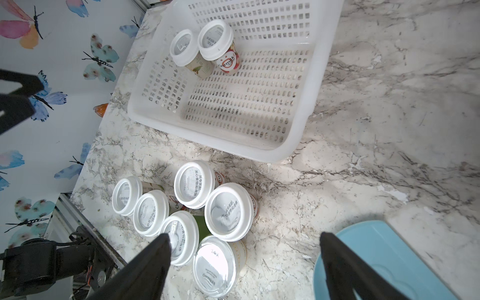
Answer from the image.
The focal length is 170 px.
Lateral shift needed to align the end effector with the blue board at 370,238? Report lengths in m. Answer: My estimate is 0.162m to the right.
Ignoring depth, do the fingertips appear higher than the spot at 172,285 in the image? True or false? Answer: True.
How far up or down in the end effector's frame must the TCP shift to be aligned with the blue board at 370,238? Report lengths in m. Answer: The gripper should go 0.101m down.
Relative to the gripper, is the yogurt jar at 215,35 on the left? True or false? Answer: True
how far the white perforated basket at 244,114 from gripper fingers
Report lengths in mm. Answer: It's 271mm.
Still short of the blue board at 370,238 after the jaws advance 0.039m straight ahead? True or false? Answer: True
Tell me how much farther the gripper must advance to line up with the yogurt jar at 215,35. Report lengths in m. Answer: About 0.311m along the axis.
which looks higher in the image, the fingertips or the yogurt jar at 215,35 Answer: The yogurt jar at 215,35 is higher in the image.
